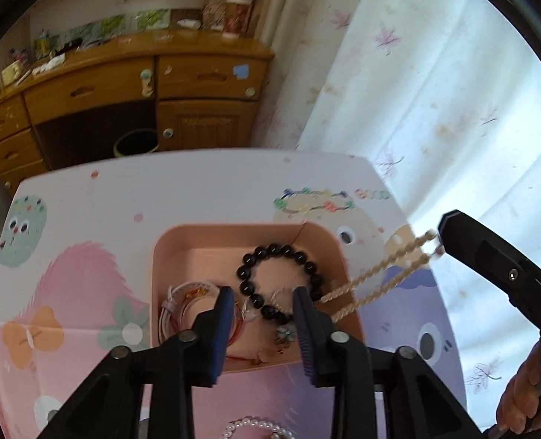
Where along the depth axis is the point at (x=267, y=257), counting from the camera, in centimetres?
24.5

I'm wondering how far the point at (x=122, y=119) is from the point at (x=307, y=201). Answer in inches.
30.4

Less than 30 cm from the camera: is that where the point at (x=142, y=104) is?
No

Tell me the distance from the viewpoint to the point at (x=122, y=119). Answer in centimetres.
65.8

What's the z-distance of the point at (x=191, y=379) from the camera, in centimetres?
5.8

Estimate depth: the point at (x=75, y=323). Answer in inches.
5.7

